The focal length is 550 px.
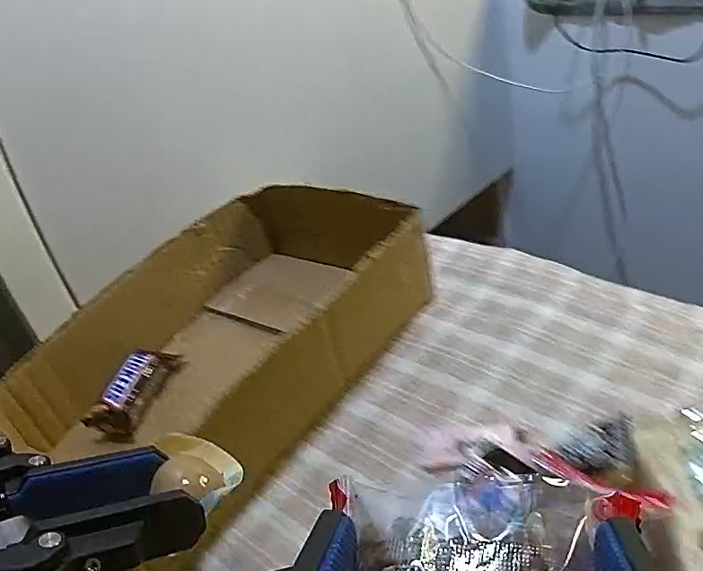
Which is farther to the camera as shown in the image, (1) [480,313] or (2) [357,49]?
(2) [357,49]

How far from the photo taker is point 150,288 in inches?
14.84

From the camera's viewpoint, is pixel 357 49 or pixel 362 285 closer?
pixel 362 285

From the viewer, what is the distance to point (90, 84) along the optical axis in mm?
353

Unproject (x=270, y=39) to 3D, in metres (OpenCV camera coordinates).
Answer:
(-0.080, -0.219, 0.456)

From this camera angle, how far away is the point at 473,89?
685 millimetres

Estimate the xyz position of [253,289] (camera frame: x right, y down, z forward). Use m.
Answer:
(-0.073, 0.001, 0.409)

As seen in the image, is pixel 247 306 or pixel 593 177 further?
pixel 593 177

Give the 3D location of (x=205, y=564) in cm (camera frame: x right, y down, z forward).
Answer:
(-7.4, 12.5, 22.9)

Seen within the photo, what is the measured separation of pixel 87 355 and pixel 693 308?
0.392 meters

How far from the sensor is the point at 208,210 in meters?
0.462

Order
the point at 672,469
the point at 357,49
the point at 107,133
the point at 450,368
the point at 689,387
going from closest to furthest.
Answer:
the point at 672,469
the point at 689,387
the point at 450,368
the point at 107,133
the point at 357,49

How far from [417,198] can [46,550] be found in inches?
23.64

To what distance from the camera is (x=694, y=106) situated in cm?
55.6

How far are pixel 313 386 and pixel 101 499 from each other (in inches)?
5.27

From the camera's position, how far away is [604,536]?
0.091 m

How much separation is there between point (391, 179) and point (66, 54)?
0.388 m

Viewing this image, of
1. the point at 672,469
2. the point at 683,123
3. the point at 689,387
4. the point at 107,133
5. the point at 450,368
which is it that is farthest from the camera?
the point at 683,123

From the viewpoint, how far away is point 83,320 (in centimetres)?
34.1

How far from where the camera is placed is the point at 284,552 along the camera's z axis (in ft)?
0.742

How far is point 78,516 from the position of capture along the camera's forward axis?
131 millimetres

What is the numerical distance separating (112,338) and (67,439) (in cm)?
7.4

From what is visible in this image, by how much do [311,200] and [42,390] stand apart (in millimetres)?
226
